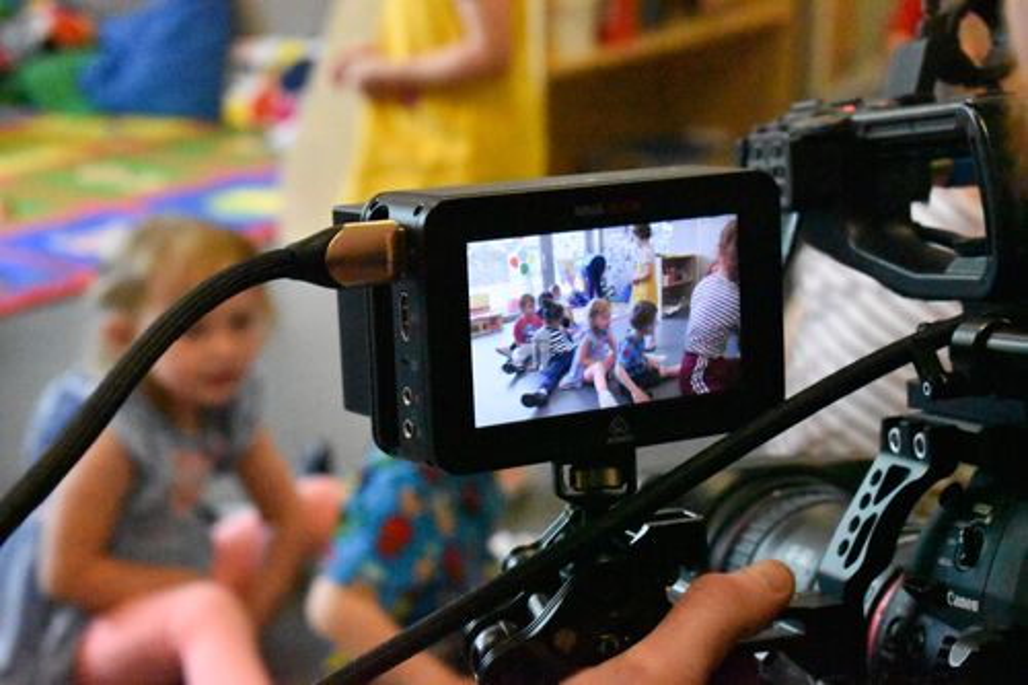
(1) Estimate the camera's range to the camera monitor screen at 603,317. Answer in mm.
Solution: ~975 mm
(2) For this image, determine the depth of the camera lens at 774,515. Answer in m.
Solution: ~1.144 m
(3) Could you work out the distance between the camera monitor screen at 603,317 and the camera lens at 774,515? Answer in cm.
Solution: ~20.9 cm
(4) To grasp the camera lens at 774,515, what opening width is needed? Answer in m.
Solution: ~0.066 m
